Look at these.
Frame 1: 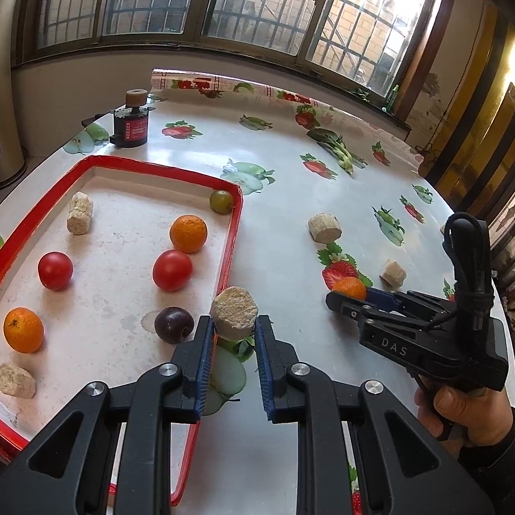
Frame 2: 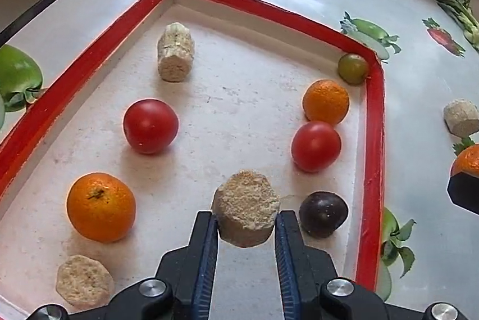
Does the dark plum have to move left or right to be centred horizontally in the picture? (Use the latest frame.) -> left
